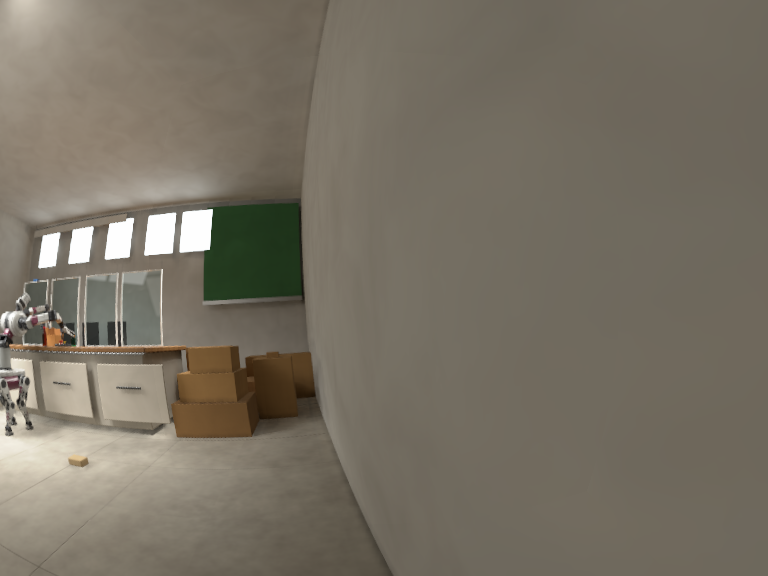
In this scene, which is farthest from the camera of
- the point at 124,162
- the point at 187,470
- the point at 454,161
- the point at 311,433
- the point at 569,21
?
the point at 124,162

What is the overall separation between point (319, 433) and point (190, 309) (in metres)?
3.31

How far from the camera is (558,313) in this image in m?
0.18

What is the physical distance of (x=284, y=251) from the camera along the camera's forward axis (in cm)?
459.9

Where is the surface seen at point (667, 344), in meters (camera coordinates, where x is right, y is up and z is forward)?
(0.145, -0.029, 0.103)

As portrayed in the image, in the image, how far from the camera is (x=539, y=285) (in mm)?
199

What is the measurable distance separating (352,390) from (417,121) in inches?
33.39

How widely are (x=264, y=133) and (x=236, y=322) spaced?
284.2 centimetres

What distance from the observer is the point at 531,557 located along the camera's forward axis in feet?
0.56

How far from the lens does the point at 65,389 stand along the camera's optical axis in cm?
154.9

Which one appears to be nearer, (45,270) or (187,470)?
(187,470)

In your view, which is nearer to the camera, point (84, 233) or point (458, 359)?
point (458, 359)

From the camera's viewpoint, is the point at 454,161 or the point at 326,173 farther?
the point at 326,173

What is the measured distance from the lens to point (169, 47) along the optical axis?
148.2 centimetres

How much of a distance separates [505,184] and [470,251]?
0.261 feet

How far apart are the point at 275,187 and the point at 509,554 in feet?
16.37

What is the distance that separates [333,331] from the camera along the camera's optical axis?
4.409 ft

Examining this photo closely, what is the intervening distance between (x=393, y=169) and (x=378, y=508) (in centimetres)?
90.8

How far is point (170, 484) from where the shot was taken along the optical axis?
3.668 ft

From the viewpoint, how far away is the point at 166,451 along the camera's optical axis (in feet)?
5.15

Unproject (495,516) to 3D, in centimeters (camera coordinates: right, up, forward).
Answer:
(11.6, -23.8, 23.4)

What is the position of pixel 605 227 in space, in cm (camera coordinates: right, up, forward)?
(13.0, 3.5, 14.0)

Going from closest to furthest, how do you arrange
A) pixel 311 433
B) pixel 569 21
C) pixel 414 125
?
pixel 569 21
pixel 414 125
pixel 311 433
